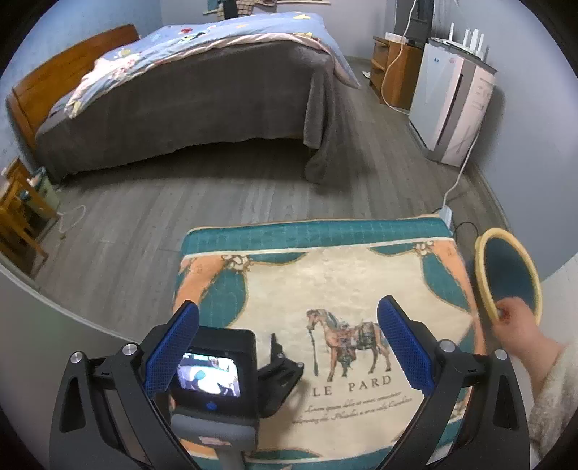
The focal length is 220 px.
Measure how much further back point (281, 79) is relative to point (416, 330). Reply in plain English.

In this image, point (281, 79) is behind point (416, 330) by roughly 462 millimetres.

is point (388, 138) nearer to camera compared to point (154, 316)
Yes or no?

no

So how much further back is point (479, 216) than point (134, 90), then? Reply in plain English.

From the viewpoint, point (479, 216) is farther than point (134, 90) by approximately 151 millimetres.

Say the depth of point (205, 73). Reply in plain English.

Point (205, 73) sits 536 millimetres from the camera.

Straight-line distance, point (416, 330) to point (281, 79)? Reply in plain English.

Point (416, 330) and point (281, 79) are 696 millimetres apart.

